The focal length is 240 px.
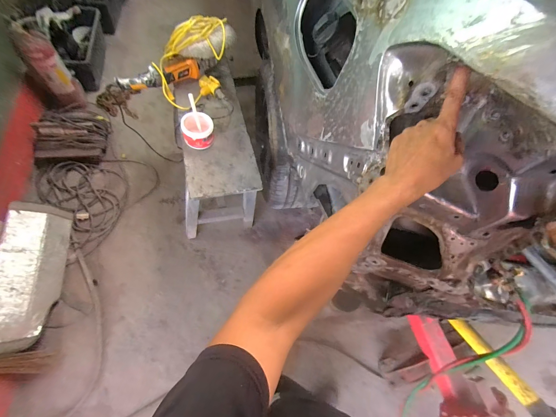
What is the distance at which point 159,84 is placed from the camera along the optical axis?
38.76 inches

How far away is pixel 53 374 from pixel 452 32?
1.609 metres

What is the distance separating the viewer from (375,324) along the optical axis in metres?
1.254

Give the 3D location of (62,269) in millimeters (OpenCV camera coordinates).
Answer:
(-1003, 283, 1131)

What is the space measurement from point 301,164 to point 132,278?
1037 millimetres

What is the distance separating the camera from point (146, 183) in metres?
1.457

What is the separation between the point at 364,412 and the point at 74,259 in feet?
5.103

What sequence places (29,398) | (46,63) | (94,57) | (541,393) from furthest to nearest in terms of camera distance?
1. (94,57)
2. (46,63)
3. (541,393)
4. (29,398)

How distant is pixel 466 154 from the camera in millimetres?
411

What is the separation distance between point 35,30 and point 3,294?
141.5 cm

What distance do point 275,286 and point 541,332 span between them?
1.866m

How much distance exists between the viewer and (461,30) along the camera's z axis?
0.890 feet

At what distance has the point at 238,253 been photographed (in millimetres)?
1380

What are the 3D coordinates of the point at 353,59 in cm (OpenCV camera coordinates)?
(12.8, -25.2, 41.1)

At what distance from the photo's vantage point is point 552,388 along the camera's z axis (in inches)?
47.04

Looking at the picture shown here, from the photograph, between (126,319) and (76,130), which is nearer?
(126,319)

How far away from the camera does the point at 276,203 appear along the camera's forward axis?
1.190 metres

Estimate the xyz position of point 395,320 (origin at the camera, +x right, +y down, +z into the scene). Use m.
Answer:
(0.594, 0.568, 1.228)

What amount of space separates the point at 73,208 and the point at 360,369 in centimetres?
165.8

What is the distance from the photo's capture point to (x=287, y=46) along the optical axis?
626mm

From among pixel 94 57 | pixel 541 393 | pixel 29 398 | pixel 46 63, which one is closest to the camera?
pixel 29 398

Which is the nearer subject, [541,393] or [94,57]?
[541,393]
